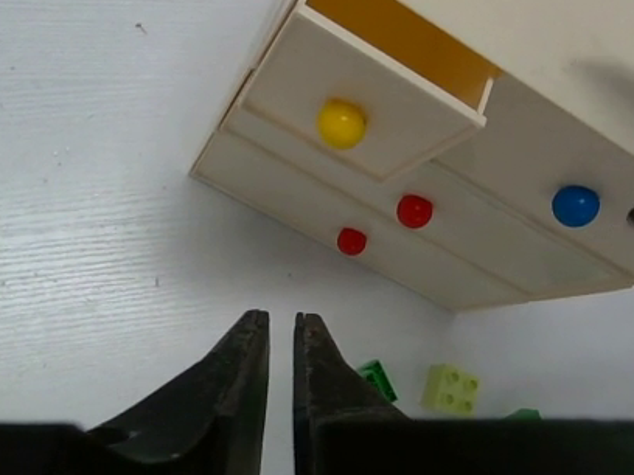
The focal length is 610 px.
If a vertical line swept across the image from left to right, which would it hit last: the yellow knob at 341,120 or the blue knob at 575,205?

The blue knob.

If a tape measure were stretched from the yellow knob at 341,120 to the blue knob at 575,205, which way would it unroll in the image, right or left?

Right.

